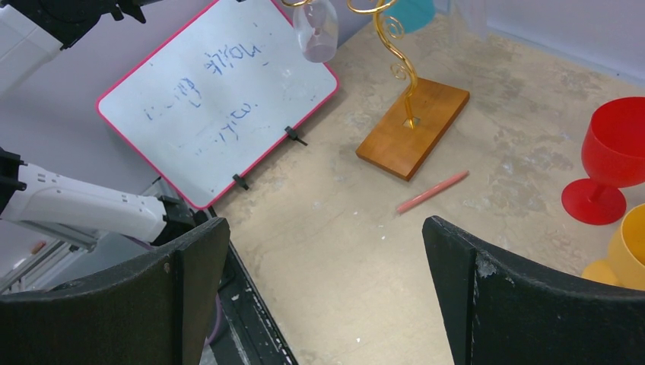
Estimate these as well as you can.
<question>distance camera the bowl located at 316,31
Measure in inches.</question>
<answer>19.1in</answer>
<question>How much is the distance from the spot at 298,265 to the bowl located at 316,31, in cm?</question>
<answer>38.6cm</answer>
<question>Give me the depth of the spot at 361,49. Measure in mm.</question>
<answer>823mm</answer>
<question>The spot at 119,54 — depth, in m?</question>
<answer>0.644m</answer>
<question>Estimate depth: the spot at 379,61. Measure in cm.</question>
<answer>77.9cm</answer>
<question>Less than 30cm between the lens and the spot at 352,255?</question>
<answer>no</answer>
